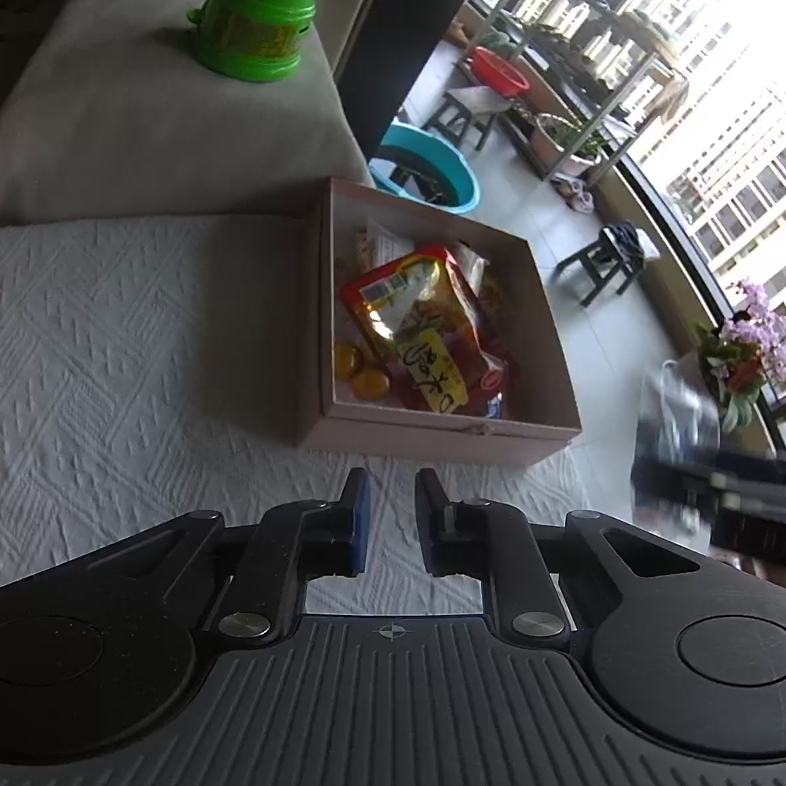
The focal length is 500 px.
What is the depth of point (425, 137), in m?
1.395
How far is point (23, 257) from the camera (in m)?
0.294
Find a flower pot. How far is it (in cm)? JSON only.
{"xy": [546, 150], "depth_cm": 196.8}
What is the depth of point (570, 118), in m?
2.162
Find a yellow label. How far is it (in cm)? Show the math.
Pixel: (434, 373)
Opposite edges: (415, 383), (453, 361)
Span in the image = √((453 − 415)² + (383 − 361)²) = 44 px
Physical span ≈ 3.1 cm
Depth = focal length × physical span ÷ span in the image = 500 × 3.1 ÷ 44 = 35.2 cm
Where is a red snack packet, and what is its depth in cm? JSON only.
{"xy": [416, 309], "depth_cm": 36.4}
